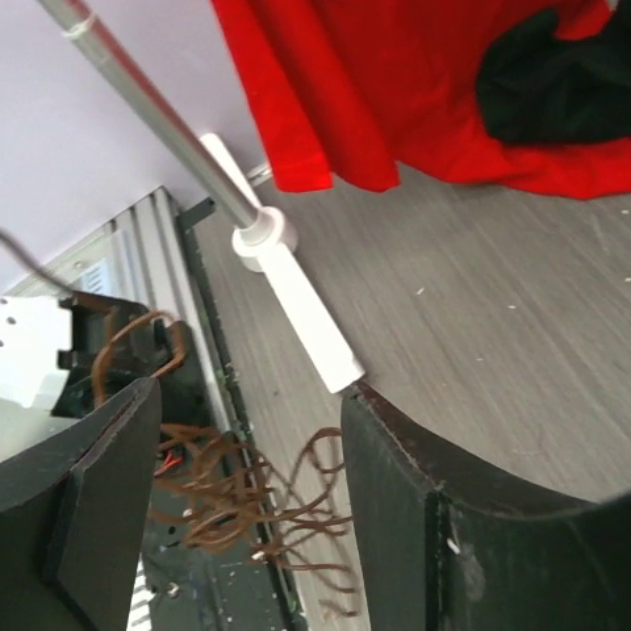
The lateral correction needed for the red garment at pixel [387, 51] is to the right.
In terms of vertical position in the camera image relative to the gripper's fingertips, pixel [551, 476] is further down.
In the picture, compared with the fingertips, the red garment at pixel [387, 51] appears higher.
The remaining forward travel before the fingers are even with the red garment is 28.2 cm.
